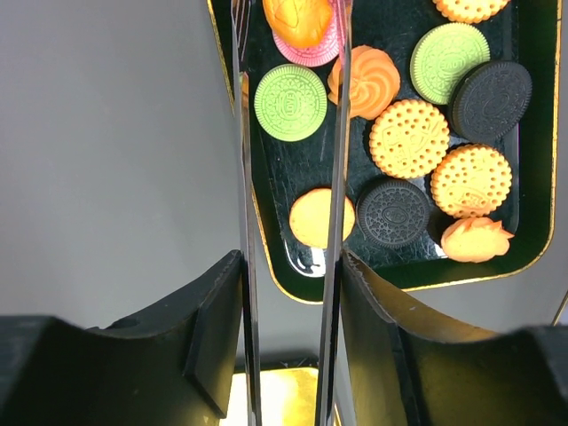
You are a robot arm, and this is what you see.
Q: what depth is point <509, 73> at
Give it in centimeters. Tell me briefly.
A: Close to 18.9 centimetres.
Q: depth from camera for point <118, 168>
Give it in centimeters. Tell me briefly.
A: Looks like 24.1 centimetres.
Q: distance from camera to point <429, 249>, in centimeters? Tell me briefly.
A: It's roughly 24.2 centimetres from the lens.
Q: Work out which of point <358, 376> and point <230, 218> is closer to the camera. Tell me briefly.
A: Point <358, 376> is in front.
